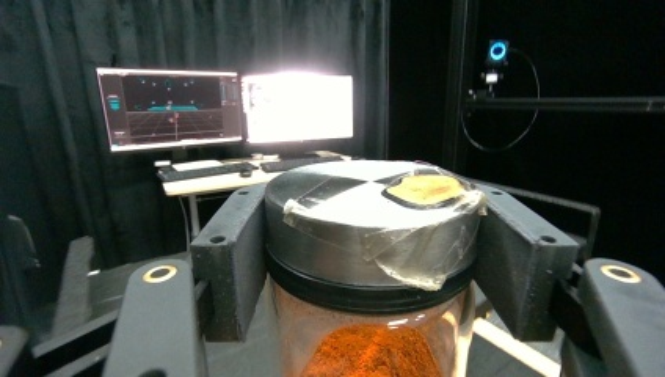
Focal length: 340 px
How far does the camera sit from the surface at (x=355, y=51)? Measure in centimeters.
It's 236.4cm away.
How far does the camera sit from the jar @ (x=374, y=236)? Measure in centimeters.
It's 7.1cm away.
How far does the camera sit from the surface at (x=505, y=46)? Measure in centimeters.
It's 133.4cm away.
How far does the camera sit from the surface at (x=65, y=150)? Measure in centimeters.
It's 172.3cm away.
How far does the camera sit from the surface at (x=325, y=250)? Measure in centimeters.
It's 7.4cm away.
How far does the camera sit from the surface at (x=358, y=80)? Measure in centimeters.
It's 234.5cm away.
